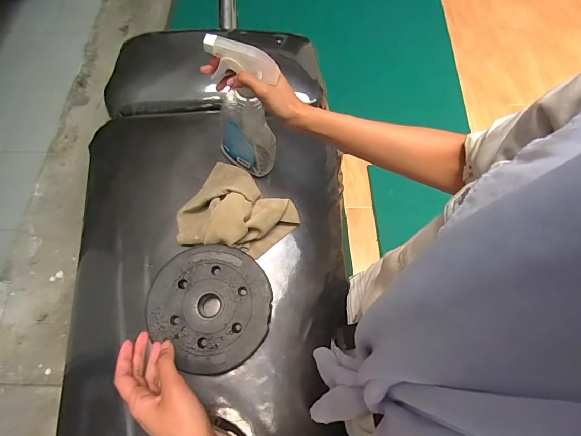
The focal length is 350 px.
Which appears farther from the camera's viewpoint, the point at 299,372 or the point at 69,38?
the point at 69,38

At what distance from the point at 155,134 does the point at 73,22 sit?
1.749m

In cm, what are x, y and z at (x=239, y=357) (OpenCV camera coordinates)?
(-6.7, 18.4, 46.0)

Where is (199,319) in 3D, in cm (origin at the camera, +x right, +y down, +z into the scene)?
(-12.4, 13.9, 47.7)

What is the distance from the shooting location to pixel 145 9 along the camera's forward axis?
158.6 centimetres

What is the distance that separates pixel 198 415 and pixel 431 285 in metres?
0.224

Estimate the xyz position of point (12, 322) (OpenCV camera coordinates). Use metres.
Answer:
(-0.837, 0.314, 1.049)

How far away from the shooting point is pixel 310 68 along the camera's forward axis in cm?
80.5

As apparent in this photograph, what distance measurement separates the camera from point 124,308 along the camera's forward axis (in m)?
0.515

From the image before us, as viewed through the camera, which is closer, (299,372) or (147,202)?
(299,372)

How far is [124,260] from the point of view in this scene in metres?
0.531

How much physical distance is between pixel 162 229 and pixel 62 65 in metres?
1.699

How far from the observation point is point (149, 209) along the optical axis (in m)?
0.564

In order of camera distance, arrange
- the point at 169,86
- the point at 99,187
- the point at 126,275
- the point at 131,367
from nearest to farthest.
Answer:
1. the point at 131,367
2. the point at 126,275
3. the point at 99,187
4. the point at 169,86

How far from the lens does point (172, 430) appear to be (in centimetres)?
28.1

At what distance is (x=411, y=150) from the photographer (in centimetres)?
40.5

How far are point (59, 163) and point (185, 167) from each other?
38.14 inches

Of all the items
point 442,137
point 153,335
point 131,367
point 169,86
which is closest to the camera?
point 131,367

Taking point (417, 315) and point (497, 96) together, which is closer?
point (417, 315)

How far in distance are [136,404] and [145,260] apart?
0.869ft

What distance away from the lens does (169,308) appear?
0.479 m

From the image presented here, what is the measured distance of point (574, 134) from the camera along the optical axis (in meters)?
0.165

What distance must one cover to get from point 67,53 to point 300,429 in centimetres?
204.9
